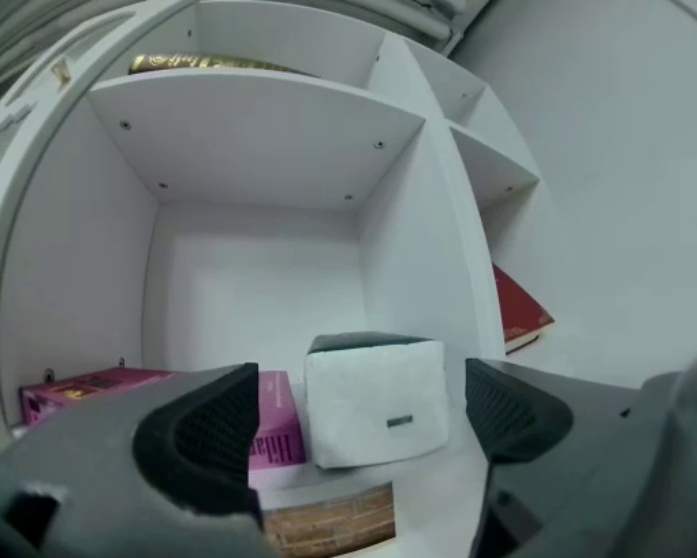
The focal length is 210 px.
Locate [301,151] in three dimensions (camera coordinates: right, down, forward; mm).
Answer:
(-63, -162, 234)

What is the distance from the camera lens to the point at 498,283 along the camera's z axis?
301mm

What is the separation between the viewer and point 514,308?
249 millimetres

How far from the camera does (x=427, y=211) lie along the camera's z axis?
206mm

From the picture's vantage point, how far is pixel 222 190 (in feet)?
0.96

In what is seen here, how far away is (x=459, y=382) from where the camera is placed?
0.16 metres

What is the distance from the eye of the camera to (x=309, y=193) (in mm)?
329

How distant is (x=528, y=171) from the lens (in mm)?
254

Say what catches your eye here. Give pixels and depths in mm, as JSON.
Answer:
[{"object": "tissue pack", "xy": [377, 401], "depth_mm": 109}]

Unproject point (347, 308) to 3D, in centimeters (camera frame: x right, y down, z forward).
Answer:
(-0.1, 5.3, 36.8)

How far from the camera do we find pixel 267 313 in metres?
0.33

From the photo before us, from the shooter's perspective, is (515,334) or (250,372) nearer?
(250,372)

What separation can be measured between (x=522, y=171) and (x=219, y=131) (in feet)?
1.50

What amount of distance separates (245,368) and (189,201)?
0.37 metres

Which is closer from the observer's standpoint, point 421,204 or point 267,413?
point 267,413

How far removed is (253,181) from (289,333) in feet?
0.81

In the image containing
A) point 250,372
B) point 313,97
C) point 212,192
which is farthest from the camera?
point 212,192

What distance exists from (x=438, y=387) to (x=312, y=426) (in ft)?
0.26
